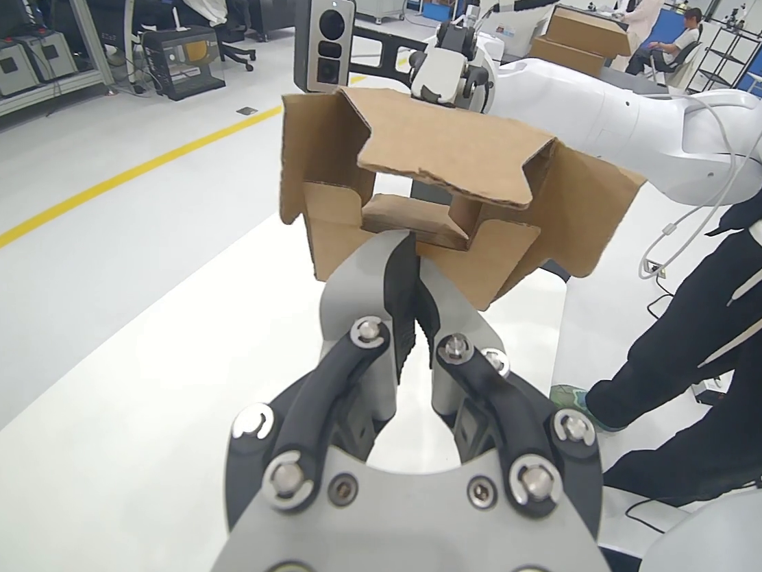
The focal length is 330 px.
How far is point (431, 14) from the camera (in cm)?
608.7
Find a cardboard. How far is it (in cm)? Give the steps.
Position in the image: (562, 55)
Edge pixels: (531, 45), (602, 67)
Apparent size = √((602 − 531)² + (67 − 45)²) = 74 px
Actual size ≈ 21.5 cm
Distance = focal length × actual size / apparent size = 330 × 21.5 / 74 = 95.9 cm
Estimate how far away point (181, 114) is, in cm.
224.3
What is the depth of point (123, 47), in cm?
225.0
